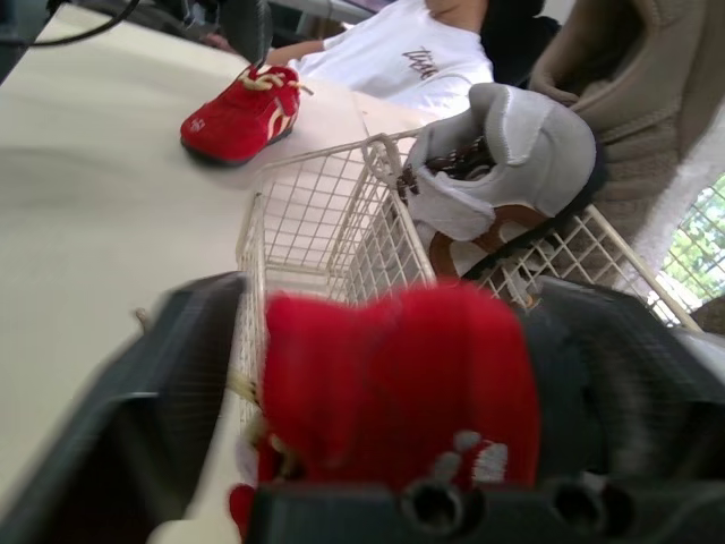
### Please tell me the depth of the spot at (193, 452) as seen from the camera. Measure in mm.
I'd estimate 71 mm.

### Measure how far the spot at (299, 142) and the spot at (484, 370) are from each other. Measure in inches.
My estimate is 17.8 in.

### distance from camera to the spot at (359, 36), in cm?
The camera is 97.4 cm from the spot at (359, 36).

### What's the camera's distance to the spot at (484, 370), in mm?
Roughly 89 mm from the viewpoint.

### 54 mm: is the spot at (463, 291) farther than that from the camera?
yes

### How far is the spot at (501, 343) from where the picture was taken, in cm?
The depth is 9.1 cm.

